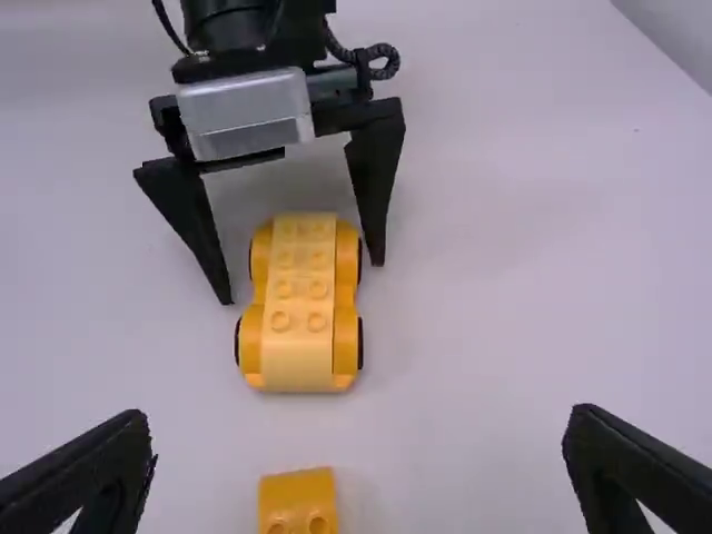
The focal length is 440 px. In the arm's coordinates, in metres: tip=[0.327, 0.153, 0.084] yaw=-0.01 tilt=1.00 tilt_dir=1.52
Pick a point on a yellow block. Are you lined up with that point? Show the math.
Yellow block: at (297, 502)
Spot straight below the gripper: (344, 485)
Error right in the picture ≈ -0.019 m
Error up in the picture ≈ -0.008 m
Picture right, in the arm's axes = (cos(yaw), sin(yaw)) = (cos(-0.01), sin(-0.01)) = (1.000, -0.010)
Picture up, in the arm's axes = (-sin(yaw), cos(yaw)) = (0.010, 1.000)
Move = error right * picture right + error up * picture up = -0.019 * (1.000, -0.010) + (-0.008) * (0.010, 1.000) = (-0.019, -0.008) m
Target = tip + move = (0.327, 0.153) + (-0.019, -0.008) = (0.308, 0.145) m
Distance to move = sqrt((-0.019)^2 + (-0.008)^2) = 0.021 m
Lined up (within 0.02 m)? 0.021 >= 0.02, so no
